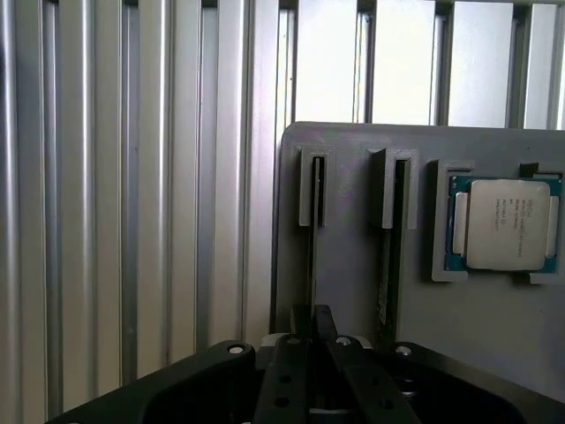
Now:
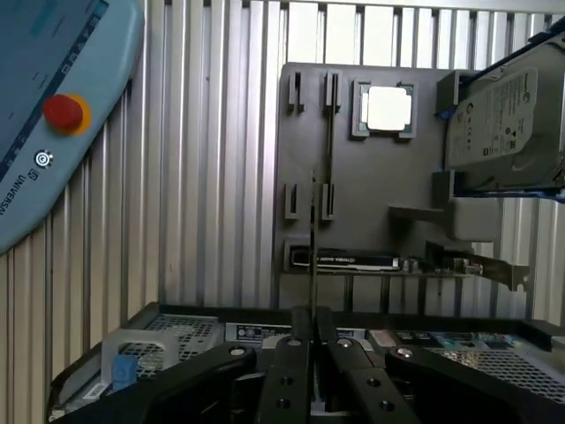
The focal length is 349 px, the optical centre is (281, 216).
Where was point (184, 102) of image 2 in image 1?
[91, 200]
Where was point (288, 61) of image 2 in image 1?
[296, 119]
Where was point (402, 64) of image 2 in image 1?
[528, 122]
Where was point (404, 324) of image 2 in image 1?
out of view
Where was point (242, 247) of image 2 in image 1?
out of view
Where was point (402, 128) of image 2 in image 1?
[538, 266]
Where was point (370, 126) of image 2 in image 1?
[471, 264]
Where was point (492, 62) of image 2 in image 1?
out of view
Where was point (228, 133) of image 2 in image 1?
[176, 264]
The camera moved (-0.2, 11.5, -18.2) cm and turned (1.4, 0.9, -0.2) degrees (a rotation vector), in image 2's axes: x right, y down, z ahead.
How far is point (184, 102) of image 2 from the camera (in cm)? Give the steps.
Same point in image 1: (91, 200)
Lens distortion: small
Without the rotation = (91, 200) rotated by (-1.4, -0.9, 0.2) degrees = (84, 208)
Parallax in y = 208 - 102 = 106 px
Pixels from centre = 208 - 216 = -8 px
Depth = (focal length * move down - pixels from centre * move ahead) / parallax = (349 * 11.5 - (-8) * (-18.2)) / 106 = (4013.5 - 145.6) / 106 = 3867.9 / 106 = 36.5 cm
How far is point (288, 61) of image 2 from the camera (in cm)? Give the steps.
Same point in image 1: (296, 119)
Lens distortion: small
Without the rotation = (296, 119) rotated by (-1.4, -0.9, 0.2) degrees = (291, 128)
Parallax in y = 128 - 61 = 67 px
Pixels from centre = 128 - 216 = -88 px
Depth = (focal length * move down - pixels from centre * move ahead) / parallax = (349 * 11.5 - (-88) * (-18.2)) / 67 = (4013.5 - 1601.6) / 67 = 2411.9 / 67 = 36.0 cm
